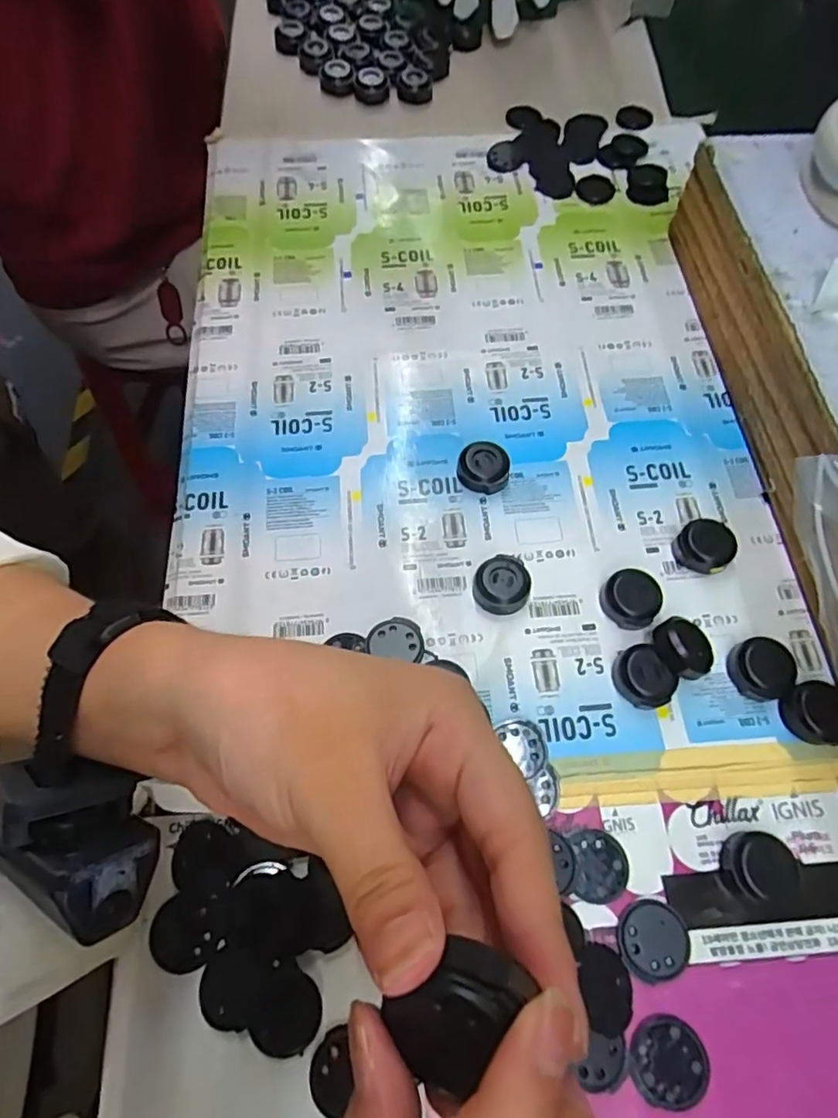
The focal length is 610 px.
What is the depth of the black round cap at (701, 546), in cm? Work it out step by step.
Edges: (671, 547), (738, 547)
Actual size ≈ 3.6 cm
Size in the image = 738 - 671 = 67 px
Distance = focal length * actual size / size in the image = 610 * 3.6 / 67 = 32.8 cm
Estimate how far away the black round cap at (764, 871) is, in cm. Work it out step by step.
Edges: (719, 868), (800, 868)
Actual size ≈ 3.6 cm
Size in the image = 800 - 719 = 81 px
Distance = focal length * actual size / size in the image = 610 * 3.6 / 81 = 27.1 cm
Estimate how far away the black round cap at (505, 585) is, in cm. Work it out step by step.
Edges: (501, 554), (501, 616)
Actual size ≈ 3.3 cm
Size in the image = 616 - 554 = 62 px
Distance = focal length * actual size / size in the image = 610 * 3.3 / 62 = 32.5 cm
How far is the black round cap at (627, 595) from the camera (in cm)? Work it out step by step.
Edges: (599, 599), (663, 599)
Actual size ≈ 3.3 cm
Size in the image = 663 - 599 = 64 px
Distance = focal length * actual size / size in the image = 610 * 3.3 / 64 = 31.5 cm
